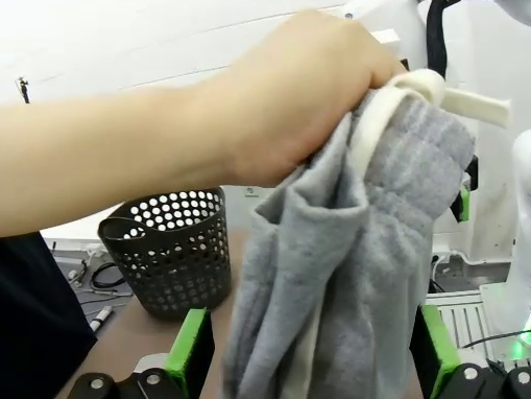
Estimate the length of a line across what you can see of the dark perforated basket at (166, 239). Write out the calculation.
Actual span ≈ 21.0 cm
Edge pixels: (116, 262), (228, 249)
Span in pixels = √((228 − 116)² + (262 − 249)²) = 113 px
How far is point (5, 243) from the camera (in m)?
0.54
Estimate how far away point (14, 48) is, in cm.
204.6
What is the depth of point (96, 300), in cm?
224.2
